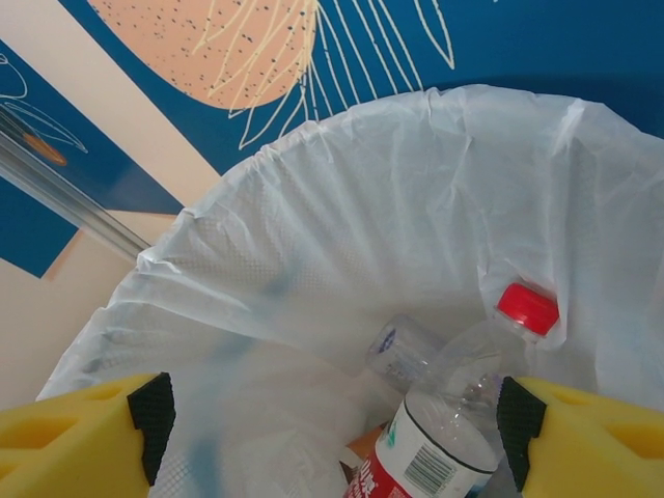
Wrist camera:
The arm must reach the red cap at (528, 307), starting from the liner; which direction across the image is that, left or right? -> right
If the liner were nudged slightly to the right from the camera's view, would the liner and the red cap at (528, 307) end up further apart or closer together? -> closer together
